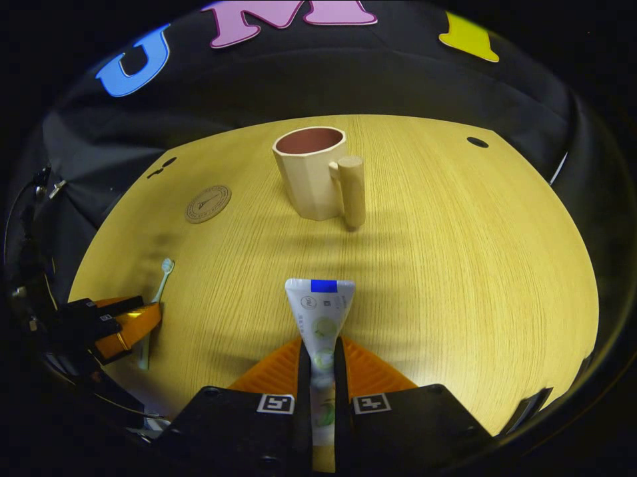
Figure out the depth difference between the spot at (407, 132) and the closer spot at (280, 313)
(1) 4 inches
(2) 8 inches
2
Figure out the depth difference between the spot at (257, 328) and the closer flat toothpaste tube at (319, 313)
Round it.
2 inches
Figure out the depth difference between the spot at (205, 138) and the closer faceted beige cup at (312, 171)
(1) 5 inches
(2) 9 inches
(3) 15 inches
3
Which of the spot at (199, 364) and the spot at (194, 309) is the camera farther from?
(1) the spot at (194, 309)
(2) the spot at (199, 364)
1
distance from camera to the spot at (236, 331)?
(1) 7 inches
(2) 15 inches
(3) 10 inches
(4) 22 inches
1
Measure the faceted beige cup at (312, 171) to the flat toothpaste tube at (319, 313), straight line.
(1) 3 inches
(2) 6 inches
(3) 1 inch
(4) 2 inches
2
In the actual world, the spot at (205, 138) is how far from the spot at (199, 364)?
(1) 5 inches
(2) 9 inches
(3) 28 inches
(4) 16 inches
3
